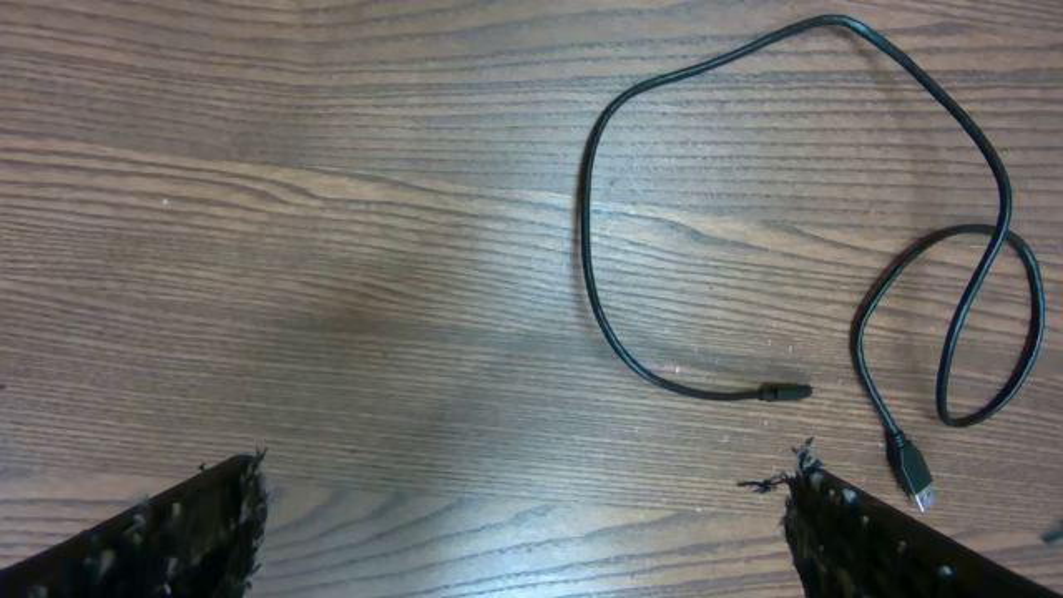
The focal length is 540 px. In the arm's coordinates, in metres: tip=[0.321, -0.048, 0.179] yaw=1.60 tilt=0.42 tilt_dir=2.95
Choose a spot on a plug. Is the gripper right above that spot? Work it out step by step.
Plug: pixel (906, 459)
Where the gripper would land: (495, 347)
Error right in the image ≈ 0.232 m
Error up in the image ≈ -0.065 m
Image right, in the arm's axes = (cos(yaw), sin(yaw)) = (cos(1.60), sin(1.60)) = (-0.029, 1.000)
Image up, in the arm's axes = (-sin(yaw), cos(yaw)) = (-1.000, -0.029)
Move = error right · image right + error up · image up = 0.232 · (-0.029, 1.000) + (-0.065) · (-1.000, -0.029) = (0.058, 0.234) m
Goal = tip + move = (0.321, -0.048) + (0.058, 0.234) = (0.379, 0.186) m
Distance to move = √(0.058² + 0.234²) = 0.241 m
Lined up (within 0.02 m)? 0.241 ≥ 0.02, so no
